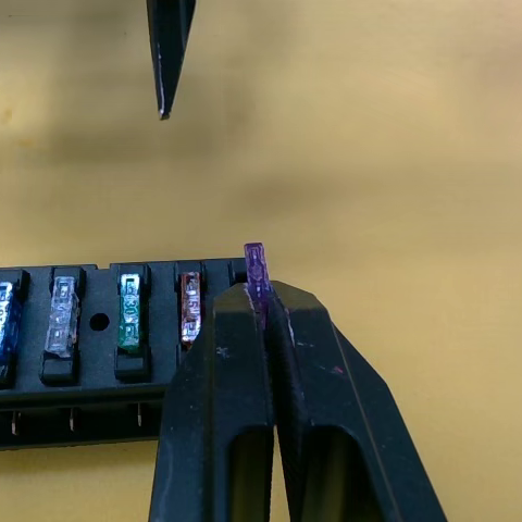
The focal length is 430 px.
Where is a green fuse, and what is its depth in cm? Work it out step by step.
Location: (129, 282)
Edge pixels: (129, 274), (129, 352)
Size in pixels = 352 - 274 = 78 px
Real size ≈ 2.1 cm
Distance from the camera = focal length * real size / size in pixels = 430 * 2.1 / 78 = 11.6 cm
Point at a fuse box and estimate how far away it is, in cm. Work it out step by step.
Location: (30, 356)
Edge pixels: (71, 266), (78, 444)
Size in pixels = sqrt((78 - 71)^2 + (444 - 266)^2) = 178 px
Real size ≈ 5.0 cm
Distance from the camera = focal length * real size / size in pixels = 430 * 5.0 / 178 = 12.1 cm
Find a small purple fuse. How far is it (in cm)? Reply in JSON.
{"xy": [258, 276], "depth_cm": 9.8}
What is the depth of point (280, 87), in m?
0.191
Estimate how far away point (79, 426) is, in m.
0.118
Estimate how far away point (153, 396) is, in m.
0.108
